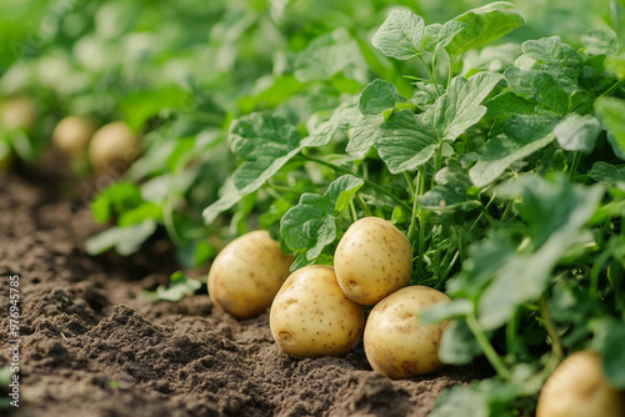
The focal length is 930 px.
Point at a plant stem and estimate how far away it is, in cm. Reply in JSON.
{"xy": [366, 181], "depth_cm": 72.2}
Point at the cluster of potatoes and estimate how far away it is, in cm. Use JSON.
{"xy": [335, 297], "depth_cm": 70.5}
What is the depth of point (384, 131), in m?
0.687
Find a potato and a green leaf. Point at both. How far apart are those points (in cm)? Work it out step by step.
Potato: at (315, 315), depth ≈ 69.8 cm
Green leaf: at (544, 244), depth ≈ 57.2 cm
Gap across the image ≈ 15.1 cm
Depth gap = 69.8 − 57.2 = 12.6 cm
Straight-line distance = √(gap across the image² + depth gap²) = √(15.1² + 12.6²) = 19.7 cm
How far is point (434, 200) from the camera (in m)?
0.644
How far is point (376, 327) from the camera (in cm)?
66.9
